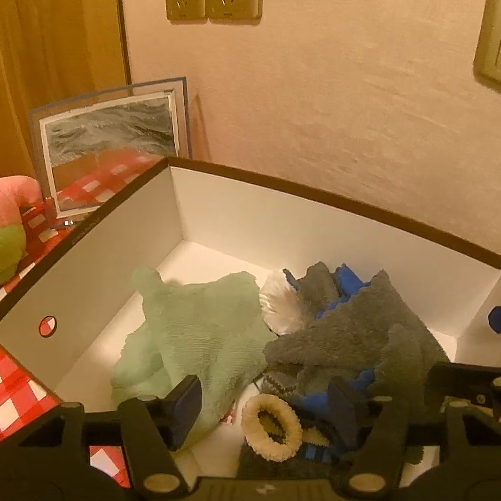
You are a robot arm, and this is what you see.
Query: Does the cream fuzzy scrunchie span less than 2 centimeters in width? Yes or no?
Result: No
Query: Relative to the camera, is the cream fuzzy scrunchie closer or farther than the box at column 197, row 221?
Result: Closer
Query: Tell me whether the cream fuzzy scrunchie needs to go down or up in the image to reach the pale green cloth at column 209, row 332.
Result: Up
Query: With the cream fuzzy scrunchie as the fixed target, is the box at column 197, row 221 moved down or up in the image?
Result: Down
